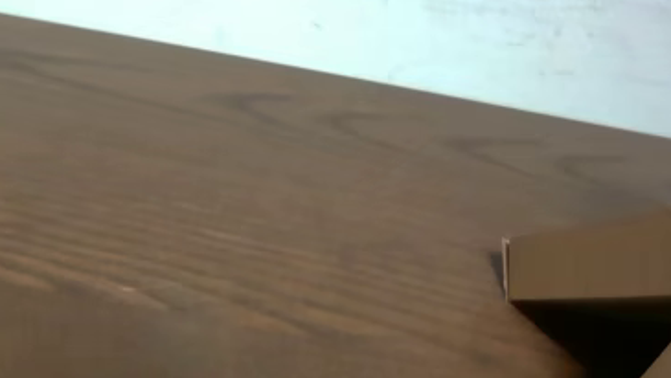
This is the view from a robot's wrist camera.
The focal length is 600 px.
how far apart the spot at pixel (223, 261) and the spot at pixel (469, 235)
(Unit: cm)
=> 17.5cm.
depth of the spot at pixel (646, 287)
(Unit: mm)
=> 273mm.
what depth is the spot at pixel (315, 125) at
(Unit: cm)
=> 50.2cm.
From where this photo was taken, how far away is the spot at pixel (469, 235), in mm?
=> 423mm.
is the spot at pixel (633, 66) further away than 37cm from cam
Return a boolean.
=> True
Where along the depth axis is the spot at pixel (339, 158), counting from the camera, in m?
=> 0.468m.
